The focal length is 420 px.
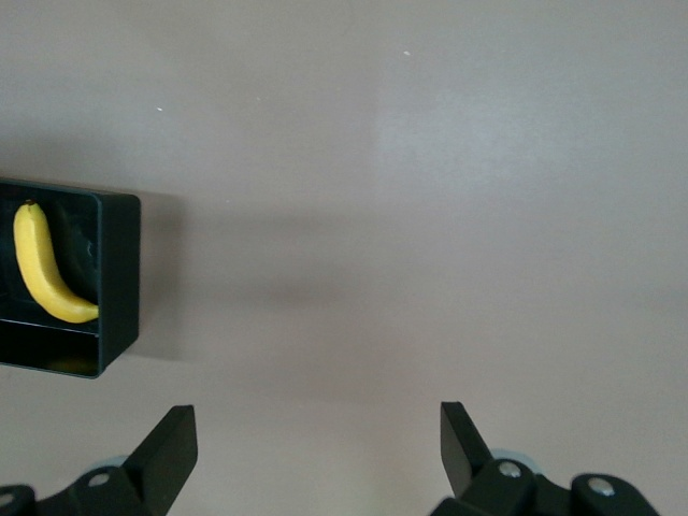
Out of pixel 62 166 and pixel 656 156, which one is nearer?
pixel 656 156

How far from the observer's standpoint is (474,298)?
56.9 centimetres

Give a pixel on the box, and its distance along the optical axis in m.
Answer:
(116, 283), 0.541 m

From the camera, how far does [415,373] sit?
1.968 ft

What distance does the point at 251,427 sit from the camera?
0.642m

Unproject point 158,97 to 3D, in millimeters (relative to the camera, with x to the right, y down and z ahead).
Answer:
(-252, -217, 553)

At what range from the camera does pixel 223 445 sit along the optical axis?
2.144 feet

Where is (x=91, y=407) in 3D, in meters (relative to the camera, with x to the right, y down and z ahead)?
(-0.409, 0.238, 0.662)

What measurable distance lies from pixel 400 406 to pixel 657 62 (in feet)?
1.807

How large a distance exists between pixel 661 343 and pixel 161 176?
72.1 centimetres

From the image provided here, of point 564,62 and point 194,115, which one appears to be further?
point 194,115

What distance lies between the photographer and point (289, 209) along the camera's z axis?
0.568 m

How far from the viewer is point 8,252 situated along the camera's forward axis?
61.3 centimetres

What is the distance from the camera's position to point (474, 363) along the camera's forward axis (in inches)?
23.18

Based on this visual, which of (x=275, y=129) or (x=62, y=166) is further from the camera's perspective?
(x=62, y=166)

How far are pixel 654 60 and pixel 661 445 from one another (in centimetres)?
51.8

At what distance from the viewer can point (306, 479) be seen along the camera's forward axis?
653mm

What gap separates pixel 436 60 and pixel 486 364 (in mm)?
412
